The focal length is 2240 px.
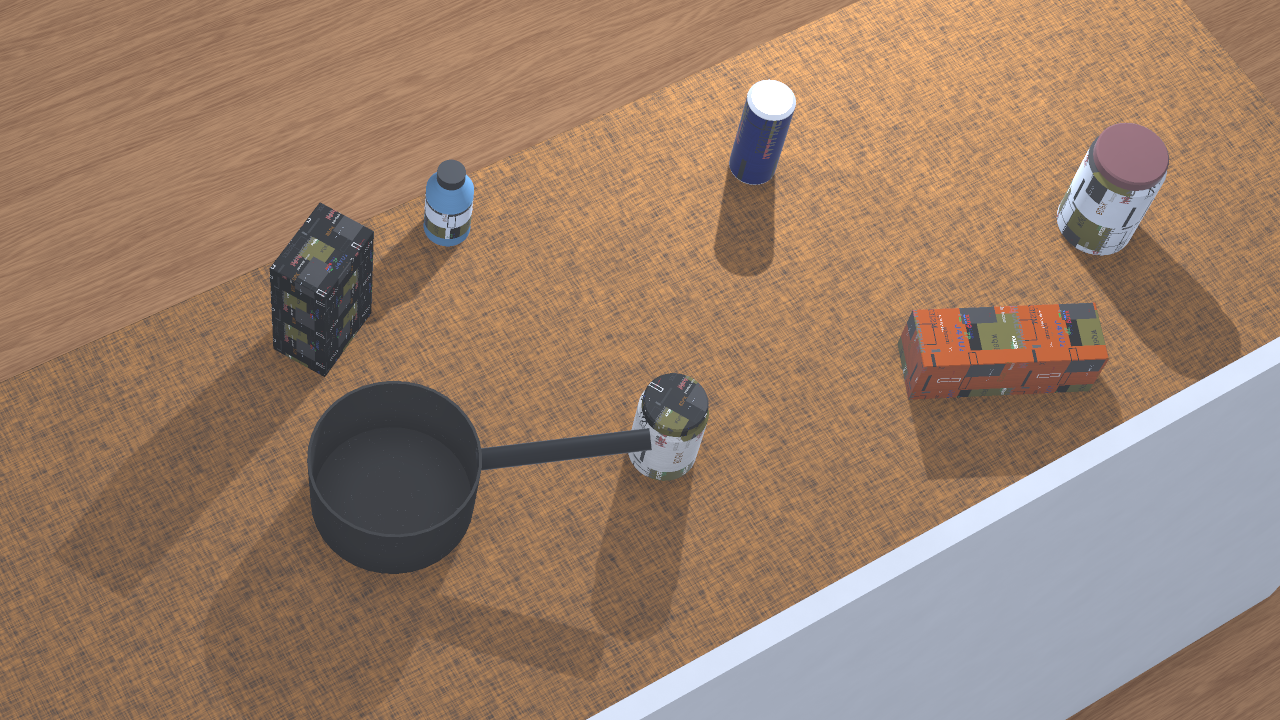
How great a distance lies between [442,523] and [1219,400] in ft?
2.423

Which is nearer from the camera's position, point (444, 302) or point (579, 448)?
point (579, 448)

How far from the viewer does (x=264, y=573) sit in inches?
87.07

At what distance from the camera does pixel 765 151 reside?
2.442 metres

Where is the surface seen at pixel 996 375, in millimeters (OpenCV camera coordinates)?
(377, 16, 2367)

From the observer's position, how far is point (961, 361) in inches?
92.08

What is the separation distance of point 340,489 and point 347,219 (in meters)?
0.273

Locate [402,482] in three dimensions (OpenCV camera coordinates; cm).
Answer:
(-24.1, 12.4, 227.3)

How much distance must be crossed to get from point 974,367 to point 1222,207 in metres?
0.429

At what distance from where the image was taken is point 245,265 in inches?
125.19

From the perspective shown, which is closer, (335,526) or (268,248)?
(335,526)

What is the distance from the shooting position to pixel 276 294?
2227 millimetres

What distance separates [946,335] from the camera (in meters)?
2.352

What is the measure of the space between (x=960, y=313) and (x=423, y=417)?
0.577 m

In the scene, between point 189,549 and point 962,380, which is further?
point 962,380

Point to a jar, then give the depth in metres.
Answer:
(671, 425), 2.217 metres

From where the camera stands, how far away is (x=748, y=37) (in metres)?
3.482

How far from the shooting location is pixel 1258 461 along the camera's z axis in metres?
2.237

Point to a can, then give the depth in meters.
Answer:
(762, 131), 2.409 meters
